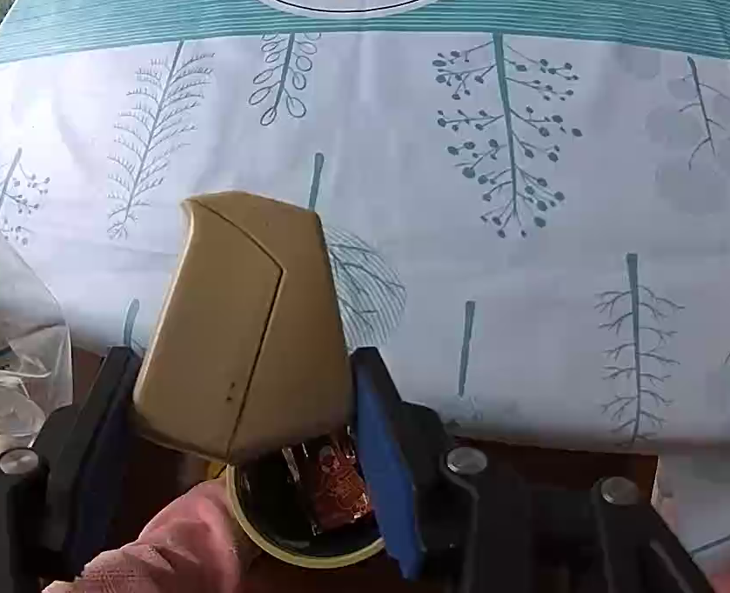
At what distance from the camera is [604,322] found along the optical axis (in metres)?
0.227

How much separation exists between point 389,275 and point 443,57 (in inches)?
5.13

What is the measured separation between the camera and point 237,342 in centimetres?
11.0

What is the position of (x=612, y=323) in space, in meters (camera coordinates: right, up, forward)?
(0.114, -0.016, 0.226)

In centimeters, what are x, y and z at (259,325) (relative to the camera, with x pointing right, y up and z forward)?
(-2.2, -0.6, 11.3)

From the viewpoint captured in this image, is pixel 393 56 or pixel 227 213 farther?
pixel 393 56

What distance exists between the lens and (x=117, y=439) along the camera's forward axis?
9.3 cm

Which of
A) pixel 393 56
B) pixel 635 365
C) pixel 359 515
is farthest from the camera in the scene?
pixel 359 515

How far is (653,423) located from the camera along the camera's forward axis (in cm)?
21.1

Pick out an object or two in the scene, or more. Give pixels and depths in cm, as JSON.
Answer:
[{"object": "bin", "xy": [304, 549], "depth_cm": 64.6}, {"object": "tan box", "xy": [239, 331], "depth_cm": 11.1}]

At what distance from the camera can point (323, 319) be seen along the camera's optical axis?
118 millimetres

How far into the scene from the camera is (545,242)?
0.792 ft

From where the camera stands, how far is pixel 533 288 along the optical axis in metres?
0.236

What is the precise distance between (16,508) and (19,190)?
12.32 inches

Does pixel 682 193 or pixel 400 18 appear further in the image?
pixel 400 18

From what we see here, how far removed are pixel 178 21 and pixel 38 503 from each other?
1.138ft

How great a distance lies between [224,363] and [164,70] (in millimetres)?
274

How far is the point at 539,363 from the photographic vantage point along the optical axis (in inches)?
8.91
